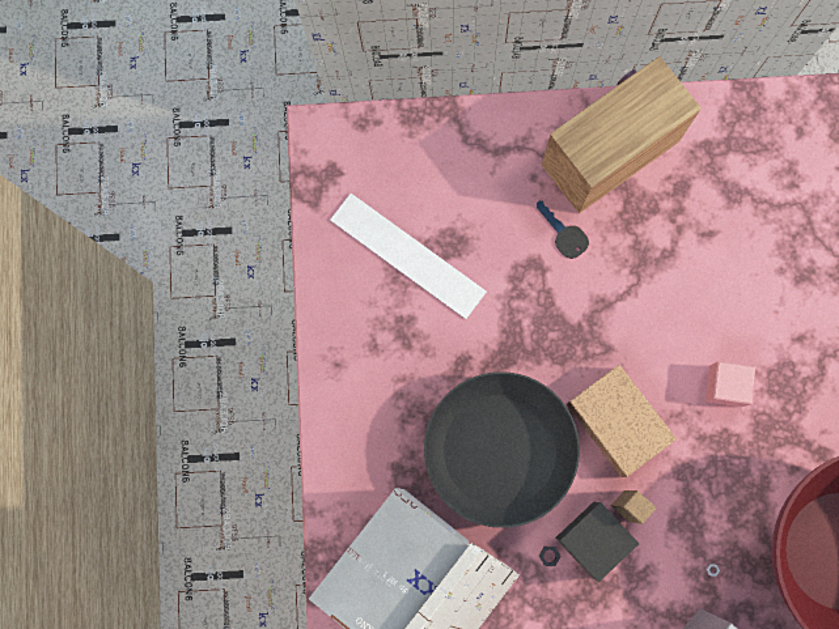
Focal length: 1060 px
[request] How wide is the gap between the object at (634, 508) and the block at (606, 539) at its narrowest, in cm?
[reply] 0.8 centimeters.
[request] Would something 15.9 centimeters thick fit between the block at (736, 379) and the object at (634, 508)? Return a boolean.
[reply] False
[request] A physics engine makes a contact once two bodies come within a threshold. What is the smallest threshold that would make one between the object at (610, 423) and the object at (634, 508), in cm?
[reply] 1.1 centimeters.
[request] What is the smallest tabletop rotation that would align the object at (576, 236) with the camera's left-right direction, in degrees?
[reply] 52 deg.
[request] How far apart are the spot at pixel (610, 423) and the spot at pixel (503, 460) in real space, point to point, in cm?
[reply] 9.7 centimeters.
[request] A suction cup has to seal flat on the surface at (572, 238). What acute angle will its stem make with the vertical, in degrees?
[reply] 0 deg.
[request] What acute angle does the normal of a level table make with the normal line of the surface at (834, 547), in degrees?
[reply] 0 deg.
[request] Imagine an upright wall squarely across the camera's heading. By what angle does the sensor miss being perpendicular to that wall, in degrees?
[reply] 10 deg.
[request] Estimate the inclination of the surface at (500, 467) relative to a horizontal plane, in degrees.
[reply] 0 deg.
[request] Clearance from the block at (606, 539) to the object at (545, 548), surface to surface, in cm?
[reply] 0.5 centimeters.
